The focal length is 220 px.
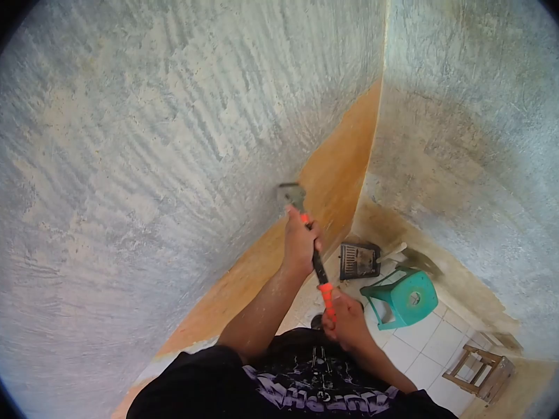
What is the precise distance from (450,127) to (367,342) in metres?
0.541

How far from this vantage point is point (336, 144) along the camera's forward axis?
49.2cm

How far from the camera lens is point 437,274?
38.84 inches

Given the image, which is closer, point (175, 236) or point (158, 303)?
point (175, 236)

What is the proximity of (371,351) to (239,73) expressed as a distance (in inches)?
18.13

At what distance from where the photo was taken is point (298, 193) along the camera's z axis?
1.423 feet

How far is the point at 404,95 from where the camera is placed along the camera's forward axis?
0.438m

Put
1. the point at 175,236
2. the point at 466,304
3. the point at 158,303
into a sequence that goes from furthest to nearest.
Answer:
the point at 466,304, the point at 158,303, the point at 175,236

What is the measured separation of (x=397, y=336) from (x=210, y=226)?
5.028 feet

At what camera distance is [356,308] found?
0.347 metres

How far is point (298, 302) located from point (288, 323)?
0.191 meters

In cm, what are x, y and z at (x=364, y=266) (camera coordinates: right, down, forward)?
(59.9, 40.1, 139.0)

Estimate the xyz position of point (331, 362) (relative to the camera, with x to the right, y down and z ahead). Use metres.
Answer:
(0.100, 0.300, 0.335)

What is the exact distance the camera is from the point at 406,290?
0.877m

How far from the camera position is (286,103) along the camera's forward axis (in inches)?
11.19

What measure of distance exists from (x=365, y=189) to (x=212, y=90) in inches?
36.55

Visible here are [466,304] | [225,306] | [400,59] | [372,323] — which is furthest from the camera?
[372,323]

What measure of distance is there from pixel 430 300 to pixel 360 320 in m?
0.848

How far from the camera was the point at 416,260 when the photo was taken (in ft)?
3.422

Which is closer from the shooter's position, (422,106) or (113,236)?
(113,236)

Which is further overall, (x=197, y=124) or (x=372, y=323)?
(x=372, y=323)

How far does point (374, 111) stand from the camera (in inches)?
21.07

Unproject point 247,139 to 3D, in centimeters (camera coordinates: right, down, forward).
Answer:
(-4.3, -9.4, 27.3)
